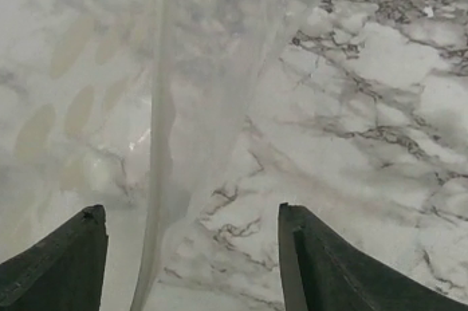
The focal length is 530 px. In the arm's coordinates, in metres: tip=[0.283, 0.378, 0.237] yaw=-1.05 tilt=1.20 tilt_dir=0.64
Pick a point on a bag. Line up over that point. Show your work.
Bag: pixel (90, 59)
Spot straight below the gripper: (310, 274)
Offset right in the picture ≈ -0.169 m
Offset up in the picture ≈ 0.181 m
Picture right, in the arm's axes = (cos(yaw), sin(yaw)) = (cos(-1.05), sin(-1.05)) = (0.498, -0.867)
Picture up, in the arm's axes = (-sin(yaw), cos(yaw)) = (0.867, 0.498)
Move = offset right × picture right + offset up × picture up = -0.169 × (0.498, -0.867) + 0.181 × (0.867, 0.498) = (0.073, 0.237) m
Goal = tip + move = (0.283, 0.378) + (0.073, 0.237) = (0.356, 0.615) m
Length of the move = √(0.073² + 0.237²) = 0.248 m
Lined up to begin with (within 0.02 m)? 0.248 ≥ 0.02, so no
